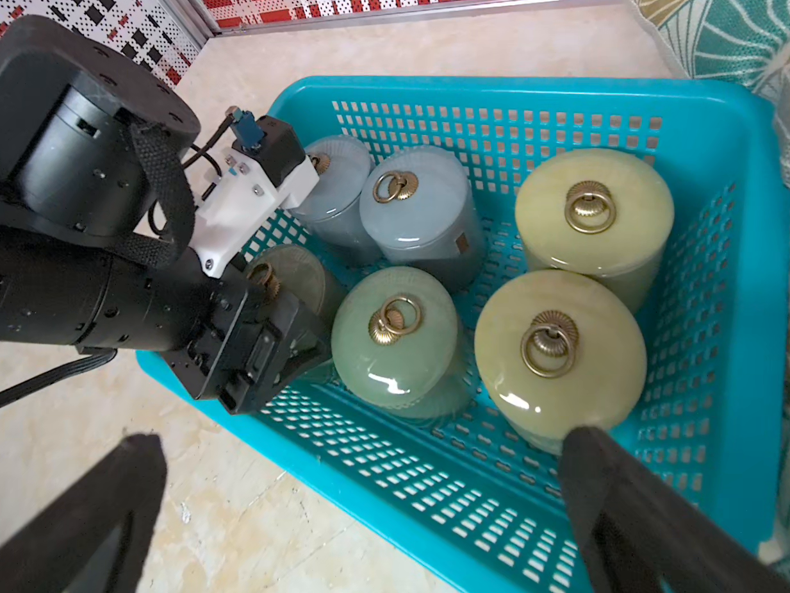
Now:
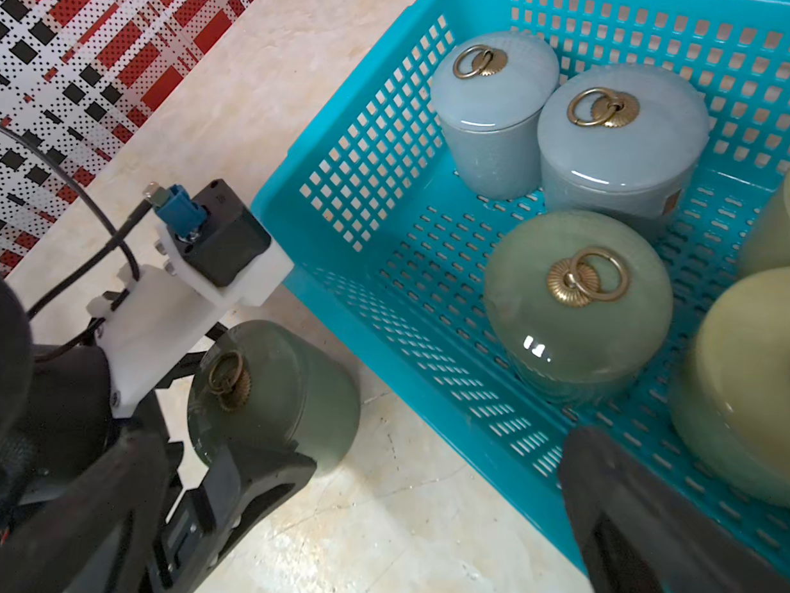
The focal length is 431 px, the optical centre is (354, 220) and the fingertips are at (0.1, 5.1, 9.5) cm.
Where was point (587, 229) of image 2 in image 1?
[392, 281]
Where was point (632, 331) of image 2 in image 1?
[432, 351]
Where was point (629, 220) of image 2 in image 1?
[436, 263]
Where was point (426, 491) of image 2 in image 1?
[337, 543]
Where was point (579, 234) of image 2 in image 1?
[387, 287]
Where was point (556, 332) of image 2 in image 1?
[387, 368]
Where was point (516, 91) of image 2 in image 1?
[344, 181]
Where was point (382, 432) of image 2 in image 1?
[294, 501]
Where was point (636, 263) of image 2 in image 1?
[426, 298]
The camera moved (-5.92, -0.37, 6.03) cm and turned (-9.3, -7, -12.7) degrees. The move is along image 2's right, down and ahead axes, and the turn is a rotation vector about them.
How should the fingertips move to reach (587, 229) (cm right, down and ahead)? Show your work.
Same point in image 1: (392, 281)
Lens distortion: small
With the camera's turn undone = (392, 281) rotated by (9.3, 7, 12.7) degrees = (438, 224)
Disparity in x = 438 - 587 = -149 px
Pixels from centre = 438 - 354 = 84 px
Depth = (focal length × move right - pixels from centre × move ahead) / disparity = (431 × (-5.92) - 84 × 6.03) / (-149) = (-2551.52 - 506.52) / (-149) = -3058.04 / (-149) = 20.5 cm
Right of the camera = (x - centre x) × depth / focal length = (587 - 354) × 20.5 / 431 = 11.1 cm
Down from the camera = (y - centre y) × depth / focal length = (229 - 220) × 20.5 / 431 = 0.4 cm
Offset = (right, down, depth) - fingertips = (11.1, 0.4, 20.5) - (0.1, 5.1, 9.5) = (11.0, -4.7, 11.0) cm
Between the fingers? no
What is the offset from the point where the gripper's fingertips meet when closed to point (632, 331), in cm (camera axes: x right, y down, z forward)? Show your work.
Same point in image 1: (432, 351)
Lens distortion: small
With the camera's turn undone = (432, 351) rotated by (9.3, 7, 12.7) degrees = (460, 300)
Disparity in x = 460 - 632 = -172 px
Pixels from centre = 460 - 354 = 106 px
Depth = (focal length × move right - pixels from centre × move ahead) / disparity = (431 × (-5.92) - 106 × 6.03) / (-172) = (-2551.52 - 639.18) / (-172) = -3190.7 / (-172) = 18.6 cm
Right of the camera ≈ 12.0 cm
Down from the camera ≈ 4.5 cm
Offset = (right, down, depth) - fingertips = (12.0, 4.5, 18.6) - (0.1, 5.1, 9.5) = (11.9, -0.6, 9.1) cm
Between the fingers? no
